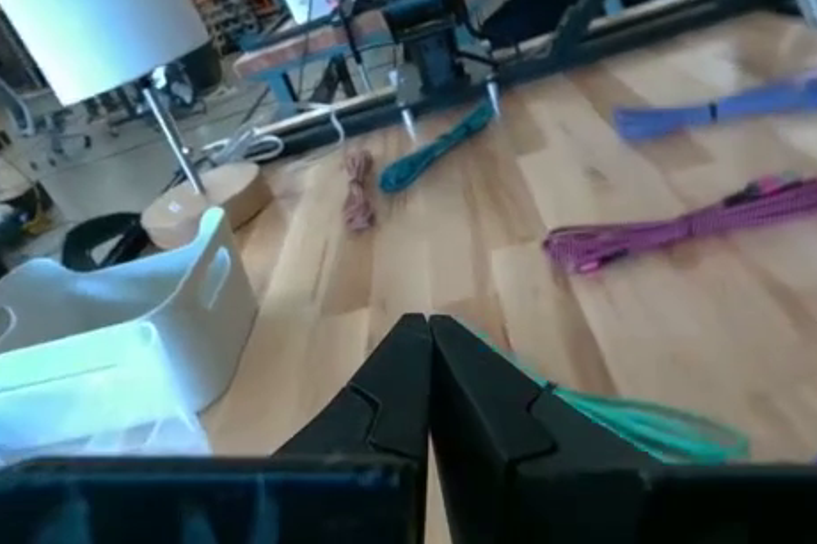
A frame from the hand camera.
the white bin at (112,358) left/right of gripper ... left
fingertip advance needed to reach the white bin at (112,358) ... 19.0 centimeters
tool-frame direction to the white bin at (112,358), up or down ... down
